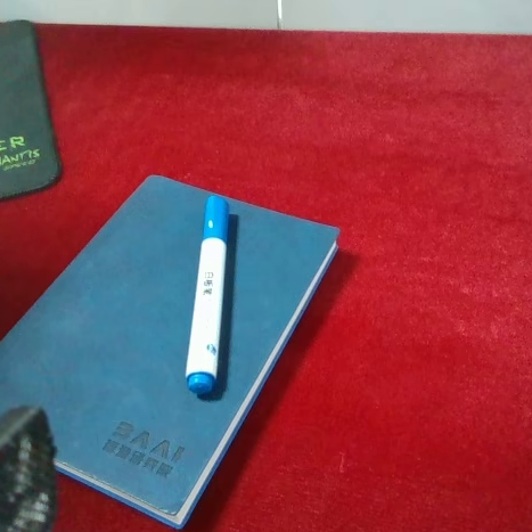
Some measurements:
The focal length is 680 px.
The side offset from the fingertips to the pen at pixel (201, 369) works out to 5.3 cm left.
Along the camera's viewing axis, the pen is 37.6 cm out.
